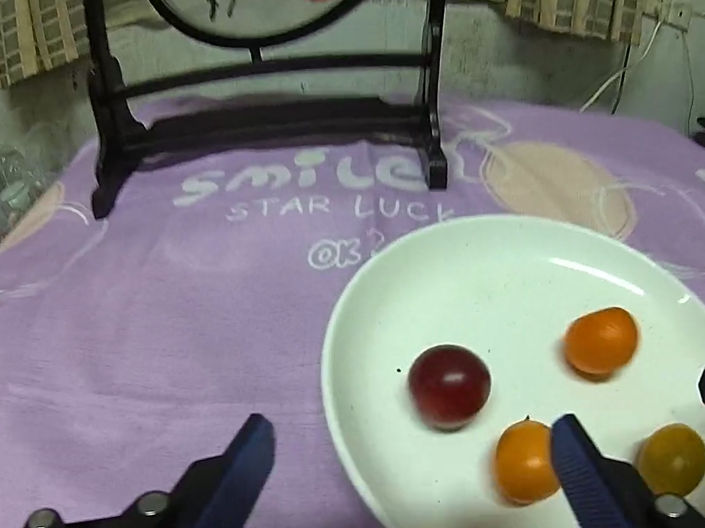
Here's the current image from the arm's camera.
The yellow-green fruit at (672, 458) is the goal: which vertical direction on screen gets the white plate at (384, 308) there?
A: down B: up
A: down

If the yellow-green fruit at (672, 458) were picked up and set down at the dark red fruit at (447, 384), which way would it have moved across the image: left or right?
A: left B: right
A: left

The yellow-green fruit at (672, 458) is fixed. To meet it, should the white plate at (384, 308) go farther from the camera or closer to the camera? Choose one of those two.
A: farther B: closer
B: closer

The yellow-green fruit at (672, 458) is the destination. Which way should the white plate at (384, 308) be pushed: left or right?
A: right B: left
A: right

Is the dark red fruit at (447, 384) narrow enough to grasp if the fingers open to 0.05 m?
A: Yes B: No
A: Yes

